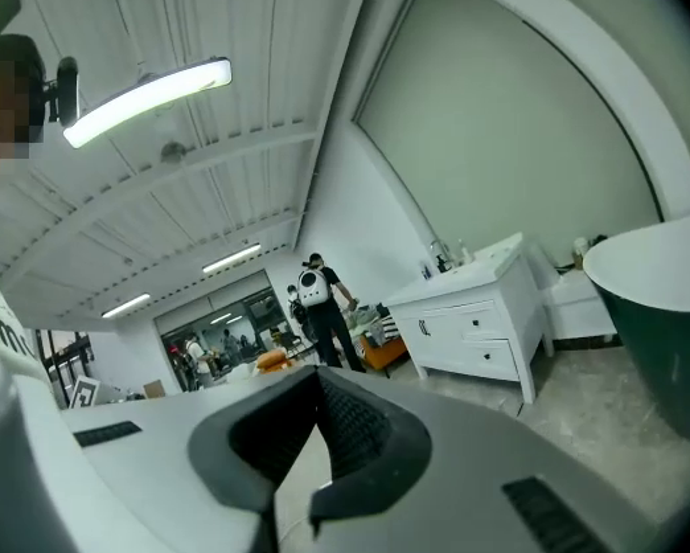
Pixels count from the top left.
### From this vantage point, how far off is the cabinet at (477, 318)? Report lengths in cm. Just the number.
95.7

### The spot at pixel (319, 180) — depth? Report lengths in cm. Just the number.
273.4

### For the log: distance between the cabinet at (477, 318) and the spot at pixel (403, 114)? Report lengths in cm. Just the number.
162.3

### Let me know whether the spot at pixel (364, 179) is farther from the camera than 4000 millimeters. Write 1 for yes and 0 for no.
0

